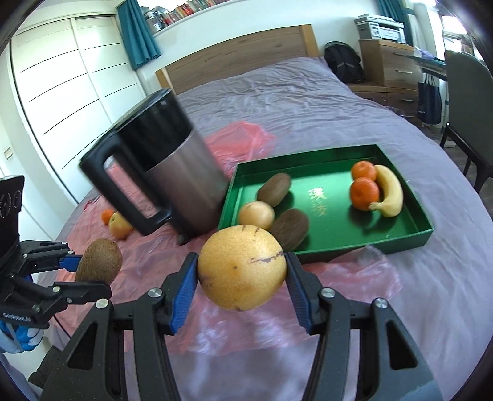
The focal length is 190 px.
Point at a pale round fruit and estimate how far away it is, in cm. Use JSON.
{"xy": [242, 262], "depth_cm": 9.4}
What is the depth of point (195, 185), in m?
0.278
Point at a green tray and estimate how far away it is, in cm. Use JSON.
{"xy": [320, 174], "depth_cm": 32.1}
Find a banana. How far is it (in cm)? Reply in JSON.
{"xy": [387, 181], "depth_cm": 22.2}
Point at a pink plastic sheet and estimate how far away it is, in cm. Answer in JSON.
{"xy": [362, 274], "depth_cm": 16.1}
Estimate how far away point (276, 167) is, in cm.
36.9
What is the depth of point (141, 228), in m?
0.233
